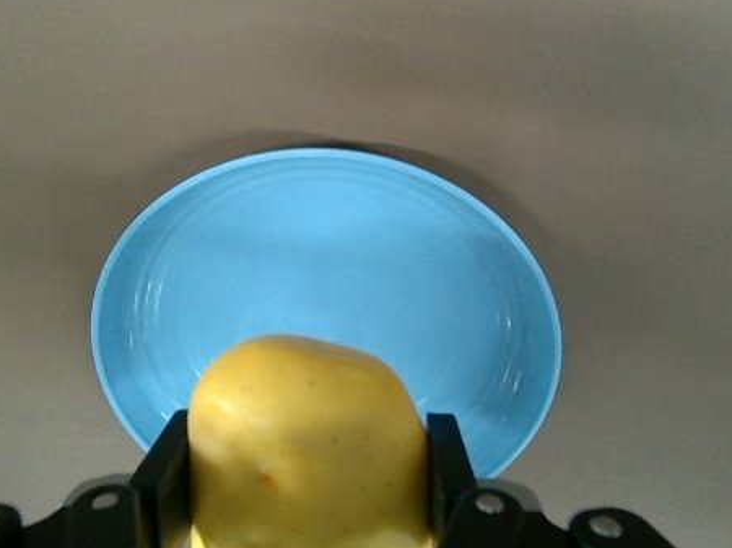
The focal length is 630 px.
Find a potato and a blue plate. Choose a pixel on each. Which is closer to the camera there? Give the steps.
Potato: at (308, 433), depth ≈ 13.0 cm
Blue plate: at (353, 249), depth ≈ 26.0 cm
Compare the depths: 13.0 < 26.0
Closer: potato
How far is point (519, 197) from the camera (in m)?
0.255
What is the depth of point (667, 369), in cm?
28.9
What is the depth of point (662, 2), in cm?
22.2
